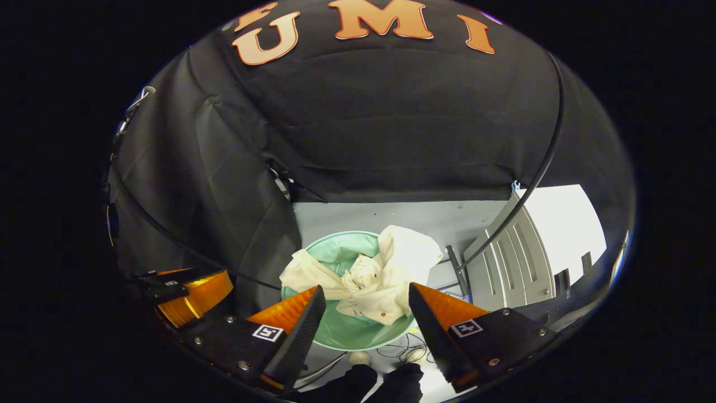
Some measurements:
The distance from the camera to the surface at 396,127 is 75.9cm.
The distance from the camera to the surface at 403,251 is 43.7cm.
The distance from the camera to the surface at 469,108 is 59.7cm.
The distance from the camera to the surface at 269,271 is 96.2cm.
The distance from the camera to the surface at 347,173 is 107.7cm.
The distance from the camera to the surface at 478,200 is 116.0cm.
